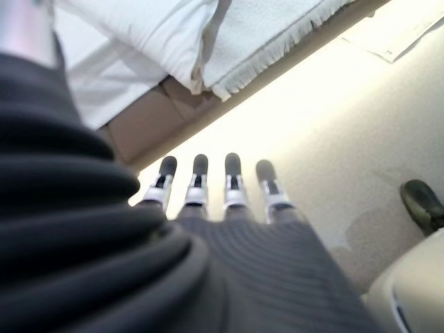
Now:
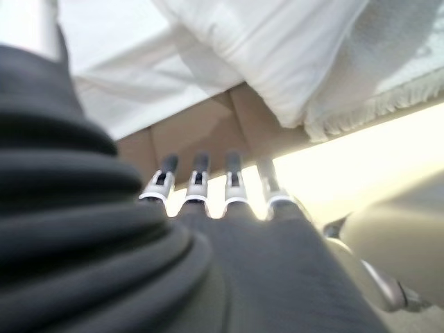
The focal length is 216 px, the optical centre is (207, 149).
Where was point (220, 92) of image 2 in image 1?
[155, 85]
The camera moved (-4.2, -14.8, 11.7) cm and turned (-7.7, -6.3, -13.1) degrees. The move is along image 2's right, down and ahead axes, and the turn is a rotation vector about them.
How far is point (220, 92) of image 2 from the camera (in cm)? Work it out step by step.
In image 1: (155, 85)
Lens distortion: small
Corrected for the turn = (155, 85) rotated by (7.7, 6.3, 13.1) degrees = (197, 46)
Shift in y = 46 - 92 = -46 px
Pixels from centre = 46 - 149 = -103 px
Depth = (focal length × move down - pixels from centre × move ahead) / shift = (216 × (-14.8) - (-103) × 11.7) / (-46) = (-3196.8 - (-1205.1)) / (-46) = -1991.7 / (-46) = 43.3 cm
